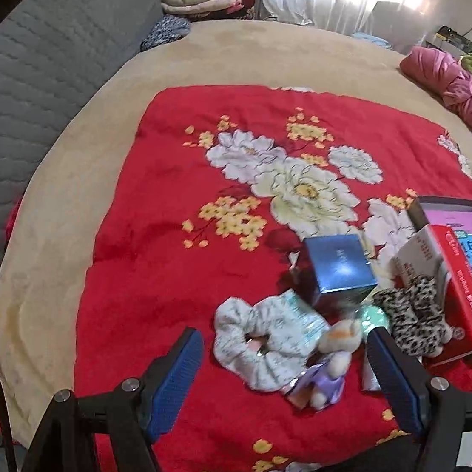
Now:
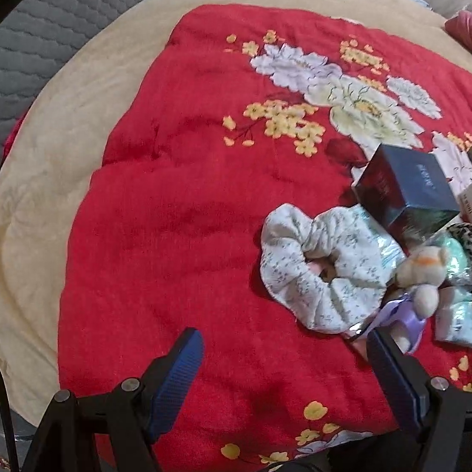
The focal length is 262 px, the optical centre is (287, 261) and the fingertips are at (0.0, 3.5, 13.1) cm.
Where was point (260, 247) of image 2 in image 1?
[214, 331]
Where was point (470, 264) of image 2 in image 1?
[391, 326]
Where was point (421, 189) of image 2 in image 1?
[338, 273]
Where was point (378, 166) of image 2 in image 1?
[305, 256]
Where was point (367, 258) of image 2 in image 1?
[291, 336]
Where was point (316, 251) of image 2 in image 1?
[255, 332]
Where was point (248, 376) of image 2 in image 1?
[211, 422]
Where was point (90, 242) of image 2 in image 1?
[92, 327]
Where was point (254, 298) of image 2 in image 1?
[212, 368]
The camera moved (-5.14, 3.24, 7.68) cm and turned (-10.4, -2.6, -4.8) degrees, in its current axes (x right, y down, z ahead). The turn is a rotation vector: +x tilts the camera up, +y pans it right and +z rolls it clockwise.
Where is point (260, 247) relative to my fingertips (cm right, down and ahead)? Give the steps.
In image 1: (214, 331)
Lens distortion: too large to triangulate
Depth ≈ 22.3 cm
Right of the camera = (x − centre x) × depth ÷ focal length = (260 − 287) × 22.3 ÷ 262 = -2.3 cm
Down from the camera = (y − centre y) × depth ÷ focal length = (247 − 261) × 22.3 ÷ 262 = -1.2 cm
Offset = (right, down, depth) − fingertips = (-2.3, -1.2, 22.3) − (0.0, 3.5, 13.1) = (-2.3, -4.7, 9.2) cm
Between the fingers? no
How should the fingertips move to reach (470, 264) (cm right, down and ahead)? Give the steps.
In image 1: (391, 326)
Lens distortion: too large to triangulate
Depth ≈ 21.5 cm
Right of the camera ≈ 18.4 cm
Down from the camera ≈ 0.4 cm
Offset = (right, down, depth) − fingertips = (18.4, 0.4, 21.5) − (0.0, 3.5, 13.1) = (18.4, -3.1, 8.4) cm
Between the fingers? no
